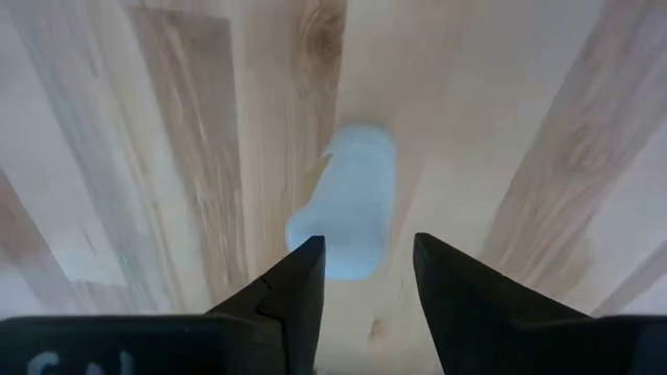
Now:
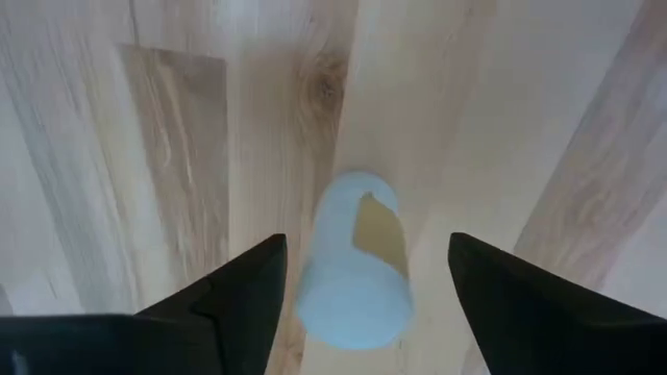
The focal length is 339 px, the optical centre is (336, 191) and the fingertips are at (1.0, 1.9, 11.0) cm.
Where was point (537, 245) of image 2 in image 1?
[528, 190]
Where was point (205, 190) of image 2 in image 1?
[218, 146]
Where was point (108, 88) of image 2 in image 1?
[121, 49]
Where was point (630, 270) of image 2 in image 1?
[615, 213]
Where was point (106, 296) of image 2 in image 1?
[136, 248]
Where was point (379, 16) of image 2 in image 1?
out of view
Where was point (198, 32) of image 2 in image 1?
out of view
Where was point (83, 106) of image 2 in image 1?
[99, 68]
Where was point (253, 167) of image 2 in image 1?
[260, 122]
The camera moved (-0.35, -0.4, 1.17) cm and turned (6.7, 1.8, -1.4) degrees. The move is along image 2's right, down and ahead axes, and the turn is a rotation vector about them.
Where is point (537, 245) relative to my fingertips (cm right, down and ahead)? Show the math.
Same point in image 1: (528, 190)
Lens distortion: small
With the camera's turn undone = (528, 190) rotated by (-6.7, -1.8, 1.4) degrees = (515, 234)
Disparity in x = 515 - 537 = -22 px
Pixels from centre = 515 - 336 = 179 px
Depth = (focal length · move right - pixels from centre · move ahead) / disparity = (339 · (-0.35) - 179 · 1.17) / (-22) = (-118.65 - 209.43) / (-22) = -328.08 / (-22) = 14.9 cm
Right of the camera = (x - centre x) · depth / focal length = (537 - 336) · 14.9 / 339 = 8.8 cm
Down from the camera = (y - centre y) · depth / focal length = (245 - 191) · 14.9 / 339 = 2.4 cm
From the fingertips = (right, down, depth) - fingertips = (8.8, 2.4, 14.9) - (1.0, 1.9, 11.0) = (7.8, 0.5, 3.9) cm
Is that point where the fingertips would close? no
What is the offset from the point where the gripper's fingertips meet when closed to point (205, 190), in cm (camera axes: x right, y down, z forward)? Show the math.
Same point in image 1: (218, 146)
Lens distortion: small
With the camera's turn undone = (218, 146) rotated by (-6.7, -1.8, 1.4) degrees = (208, 183)
Disparity in y = 183 - 190 = -7 px, too small to triangulate
Depth by eye ≈ 15.1 cm
Right of the camera = (x - centre x) · depth / focal length = (205 - 336) · 15.1 / 339 = -5.8 cm
Down from the camera = (y - centre y) · depth / focal length = (190 - 191) · 15.1 / 339 = 0.0 cm
From the fingertips = (right, down, depth) - fingertips = (-5.8, 0.0, 15.1) - (1.0, 1.9, 11.0) = (-6.8, -1.9, 4.1) cm
Is that point where the fingertips would close? no
